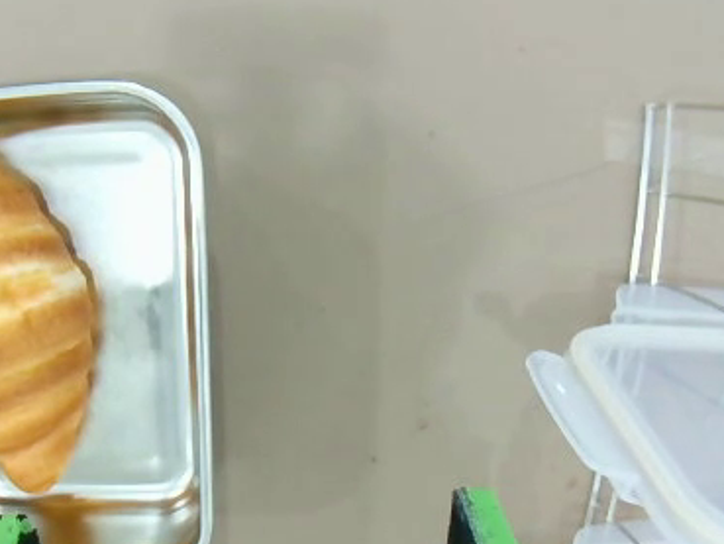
Q: How far is the spot at (528,499) located from the spot at (69,527), in inches? Format: JSON
A: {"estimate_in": 8}
Q: How far does the spot at (528,499) lie from the point of view of this shot, in inches? Format: JSON
A: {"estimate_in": 12}
Q: the depth at the spot at (169,277), in inches? Format: JSON
A: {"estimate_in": 11}
Q: Where along the depth axis is the spot at (628,260), counting from the camera, in inches? Format: JSON
A: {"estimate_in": 12}
Q: In this image, is the spot at (69,527) over 30 inches away from the camera? Format: JSON
A: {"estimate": false}
Q: How far is the spot at (169,277) from the spot at (136,489), in inches? Format: JSON
A: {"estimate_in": 4}
